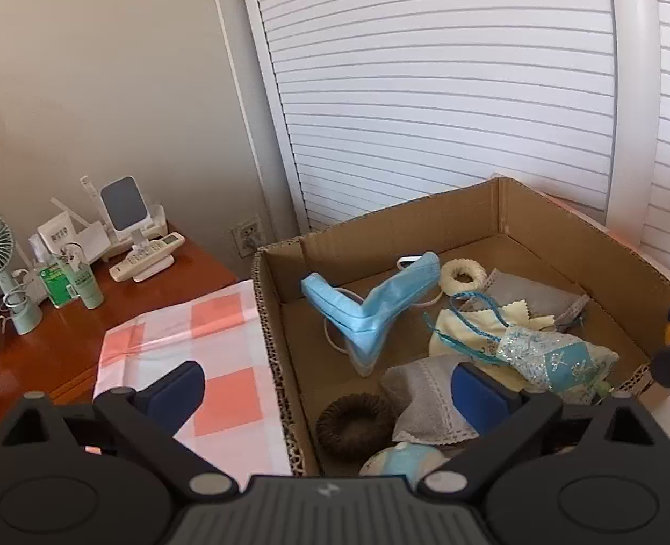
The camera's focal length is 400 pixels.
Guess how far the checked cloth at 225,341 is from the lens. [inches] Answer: 14 in or so.
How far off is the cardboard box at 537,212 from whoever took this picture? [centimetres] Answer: It's roughly 33 cm from the lens.
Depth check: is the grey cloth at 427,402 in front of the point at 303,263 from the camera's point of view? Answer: yes
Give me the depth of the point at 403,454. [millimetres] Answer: 178 mm from the camera.
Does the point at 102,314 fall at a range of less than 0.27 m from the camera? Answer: no
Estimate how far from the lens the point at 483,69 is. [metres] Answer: About 0.47 m from the camera.
